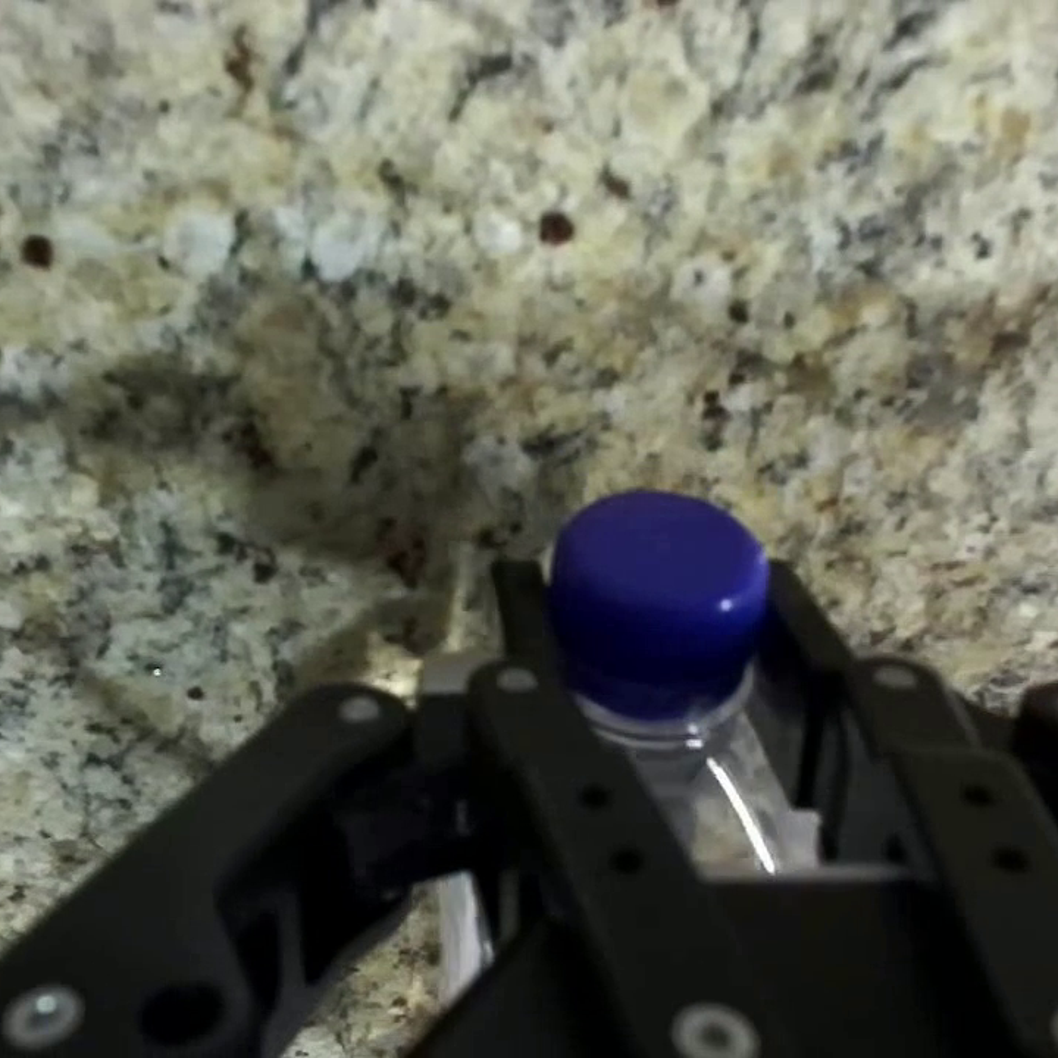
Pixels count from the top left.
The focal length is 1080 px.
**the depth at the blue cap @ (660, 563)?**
14.5 centimeters

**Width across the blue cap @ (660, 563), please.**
2.8 centimeters

